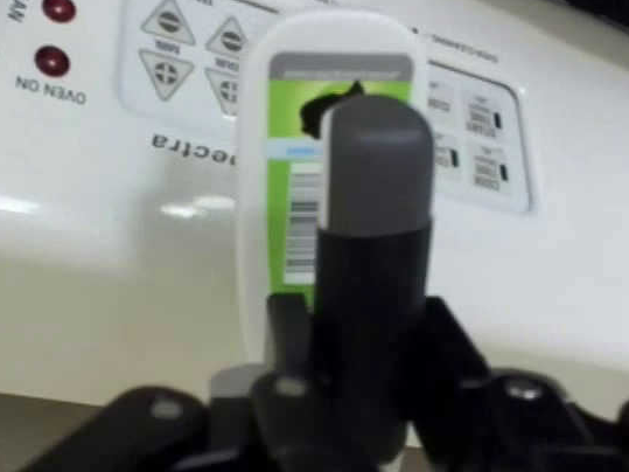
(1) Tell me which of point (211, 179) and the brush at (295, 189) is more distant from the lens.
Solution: Point (211, 179), it's more distant.
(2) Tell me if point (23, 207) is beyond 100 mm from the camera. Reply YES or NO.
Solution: YES
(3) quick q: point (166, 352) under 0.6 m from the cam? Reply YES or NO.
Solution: YES
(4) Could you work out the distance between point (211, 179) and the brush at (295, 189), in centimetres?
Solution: Just about 6.8 cm.
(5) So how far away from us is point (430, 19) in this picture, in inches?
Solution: Point (430, 19) sits about 12.2 in away.
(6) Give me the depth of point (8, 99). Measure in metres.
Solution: Roughly 0.211 m from the viewpoint.
